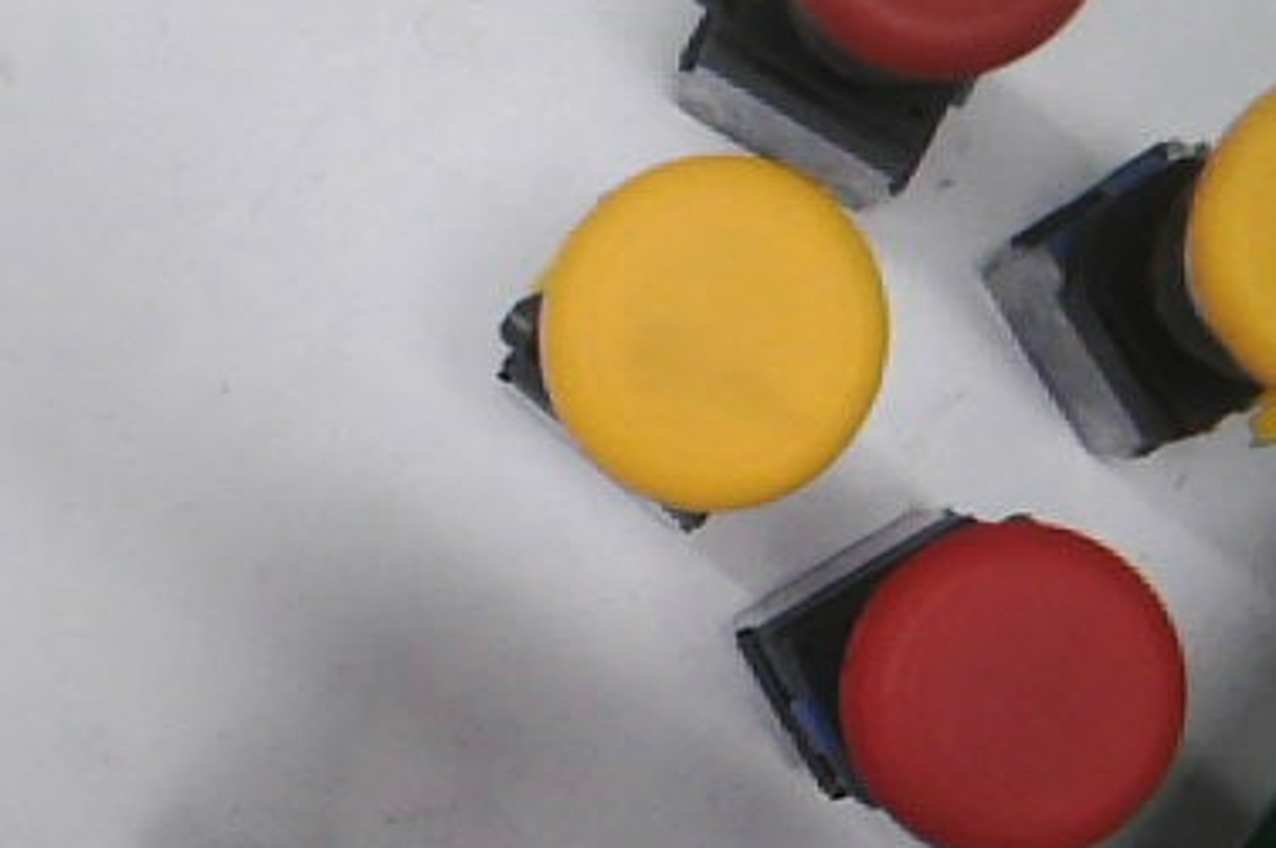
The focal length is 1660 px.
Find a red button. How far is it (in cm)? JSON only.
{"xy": [1012, 663], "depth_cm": 18.6}
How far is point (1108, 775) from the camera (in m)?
0.19
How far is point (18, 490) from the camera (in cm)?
25.4
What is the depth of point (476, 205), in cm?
25.4
